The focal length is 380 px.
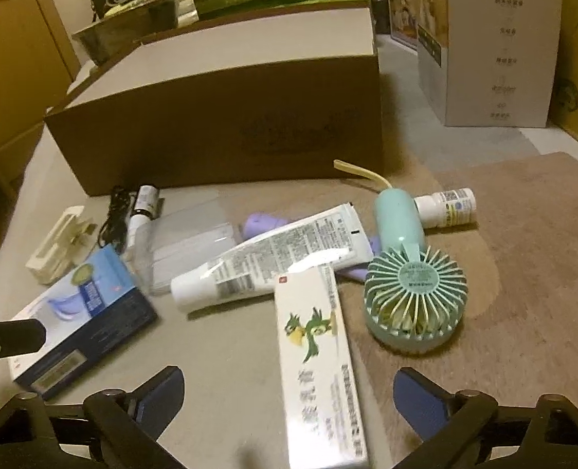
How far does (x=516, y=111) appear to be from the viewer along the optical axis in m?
0.364

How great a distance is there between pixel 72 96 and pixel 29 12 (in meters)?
1.572

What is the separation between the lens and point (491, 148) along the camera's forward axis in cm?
35.4

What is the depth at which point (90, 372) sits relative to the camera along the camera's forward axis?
0.247 meters

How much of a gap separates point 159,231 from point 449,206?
0.251 m

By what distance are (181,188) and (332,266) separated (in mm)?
205

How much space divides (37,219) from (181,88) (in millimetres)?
280

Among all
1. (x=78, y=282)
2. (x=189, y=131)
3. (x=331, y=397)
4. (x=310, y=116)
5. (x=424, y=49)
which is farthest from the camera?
(x=424, y=49)

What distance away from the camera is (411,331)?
0.203 m

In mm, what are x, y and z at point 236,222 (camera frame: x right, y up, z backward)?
(-46, 11, -333)

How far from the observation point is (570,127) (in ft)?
1.172

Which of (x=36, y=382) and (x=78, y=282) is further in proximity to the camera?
(x=78, y=282)

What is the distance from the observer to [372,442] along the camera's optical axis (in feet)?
0.605

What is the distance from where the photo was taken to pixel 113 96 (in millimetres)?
316

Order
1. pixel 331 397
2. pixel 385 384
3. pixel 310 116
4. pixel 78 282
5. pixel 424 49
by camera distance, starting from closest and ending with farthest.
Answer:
pixel 331 397
pixel 385 384
pixel 78 282
pixel 310 116
pixel 424 49

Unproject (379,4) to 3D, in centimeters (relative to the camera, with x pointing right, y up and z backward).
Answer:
(16.5, 43.3, -61.0)

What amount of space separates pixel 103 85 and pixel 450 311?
1.553 ft

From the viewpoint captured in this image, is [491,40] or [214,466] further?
[491,40]

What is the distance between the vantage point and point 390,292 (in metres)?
0.211

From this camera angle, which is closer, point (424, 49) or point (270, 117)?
point (270, 117)

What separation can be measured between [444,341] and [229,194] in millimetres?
237

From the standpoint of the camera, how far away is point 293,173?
0.356 metres

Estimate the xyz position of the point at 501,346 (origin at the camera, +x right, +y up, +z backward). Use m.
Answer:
(0.134, -0.067, -0.208)
